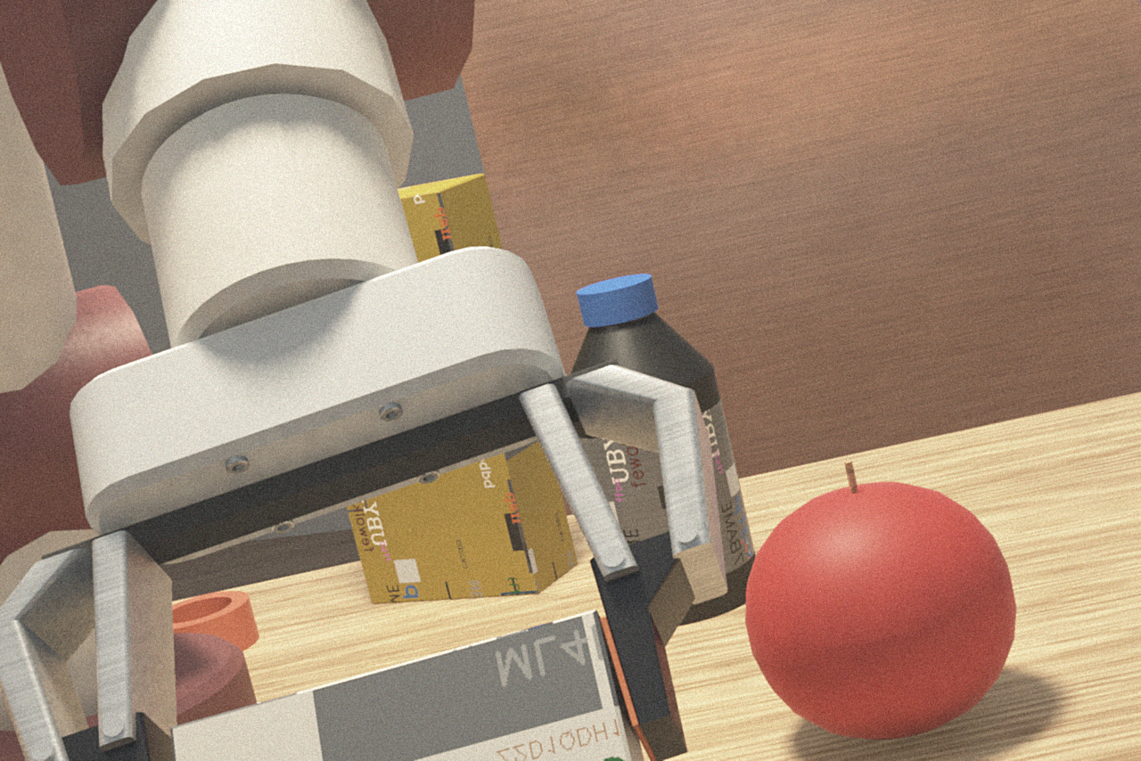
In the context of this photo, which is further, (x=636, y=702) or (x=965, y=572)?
(x=965, y=572)

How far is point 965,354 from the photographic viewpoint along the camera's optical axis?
1930mm

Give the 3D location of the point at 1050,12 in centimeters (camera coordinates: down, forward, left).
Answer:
(-32.9, 186.7, -43.0)

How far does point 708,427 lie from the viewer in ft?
2.64

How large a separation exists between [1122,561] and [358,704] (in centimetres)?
43.4

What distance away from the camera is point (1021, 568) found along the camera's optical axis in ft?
2.57

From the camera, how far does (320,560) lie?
4.26 meters

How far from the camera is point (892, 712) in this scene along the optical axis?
24.54 inches

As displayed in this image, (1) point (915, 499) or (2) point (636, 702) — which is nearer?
(2) point (636, 702)

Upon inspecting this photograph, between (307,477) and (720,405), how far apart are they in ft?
1.29

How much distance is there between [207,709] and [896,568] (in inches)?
10.48

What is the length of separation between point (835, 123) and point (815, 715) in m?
1.31

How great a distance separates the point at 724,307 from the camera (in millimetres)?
1928

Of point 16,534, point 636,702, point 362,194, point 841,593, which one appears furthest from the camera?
point 16,534

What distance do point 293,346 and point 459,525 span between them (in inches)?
18.40

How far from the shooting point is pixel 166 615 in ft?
1.47

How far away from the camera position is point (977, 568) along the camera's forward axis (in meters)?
0.62

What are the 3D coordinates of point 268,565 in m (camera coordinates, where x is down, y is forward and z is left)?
(0.383, 4.316, 0.624)

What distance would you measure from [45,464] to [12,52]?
0.725 ft

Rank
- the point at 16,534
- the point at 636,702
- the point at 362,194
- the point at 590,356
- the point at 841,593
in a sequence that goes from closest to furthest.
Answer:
the point at 636,702 → the point at 362,194 → the point at 841,593 → the point at 16,534 → the point at 590,356

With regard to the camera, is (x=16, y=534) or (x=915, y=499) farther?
(x=16, y=534)

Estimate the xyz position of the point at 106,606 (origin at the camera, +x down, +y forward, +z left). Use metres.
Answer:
(0.046, 0.425, 0.095)

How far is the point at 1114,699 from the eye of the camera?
0.64m
